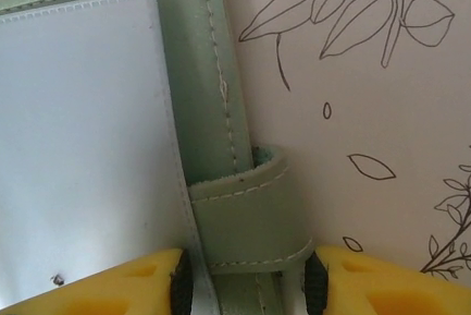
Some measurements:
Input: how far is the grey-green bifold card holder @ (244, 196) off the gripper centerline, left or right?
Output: 0.1 centimeters left
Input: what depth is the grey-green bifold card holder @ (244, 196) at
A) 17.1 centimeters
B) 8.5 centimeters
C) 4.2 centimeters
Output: B
